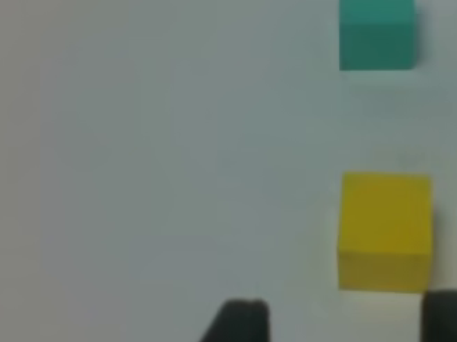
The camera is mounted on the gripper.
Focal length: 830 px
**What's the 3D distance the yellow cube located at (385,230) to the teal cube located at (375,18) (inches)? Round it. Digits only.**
5

